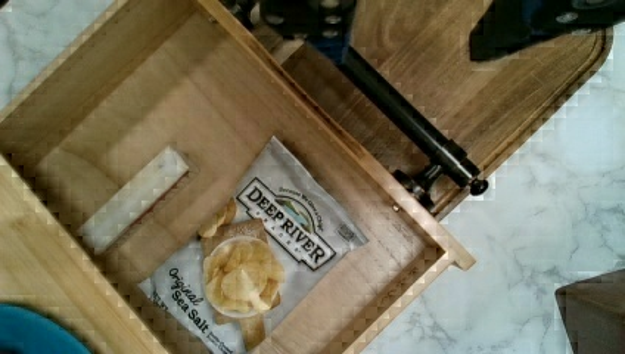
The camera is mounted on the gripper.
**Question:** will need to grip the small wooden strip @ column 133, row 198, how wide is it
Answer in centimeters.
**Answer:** about 3.1 centimeters

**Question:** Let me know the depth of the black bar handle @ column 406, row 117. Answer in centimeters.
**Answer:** about 38.2 centimeters

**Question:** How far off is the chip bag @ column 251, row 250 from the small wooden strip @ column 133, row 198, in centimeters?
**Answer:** about 12.1 centimeters

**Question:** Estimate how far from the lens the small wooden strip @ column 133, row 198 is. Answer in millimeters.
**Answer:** about 421 millimeters

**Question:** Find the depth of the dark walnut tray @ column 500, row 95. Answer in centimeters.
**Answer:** about 45.0 centimeters

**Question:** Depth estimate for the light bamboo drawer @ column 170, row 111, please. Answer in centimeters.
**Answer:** about 46.5 centimeters

